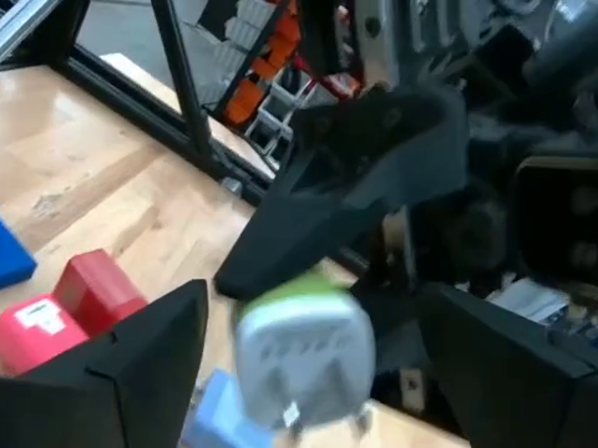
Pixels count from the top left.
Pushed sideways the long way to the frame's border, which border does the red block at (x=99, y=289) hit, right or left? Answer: right
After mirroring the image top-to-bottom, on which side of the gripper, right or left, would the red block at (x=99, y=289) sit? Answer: left
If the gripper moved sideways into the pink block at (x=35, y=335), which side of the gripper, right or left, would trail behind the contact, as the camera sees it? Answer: right
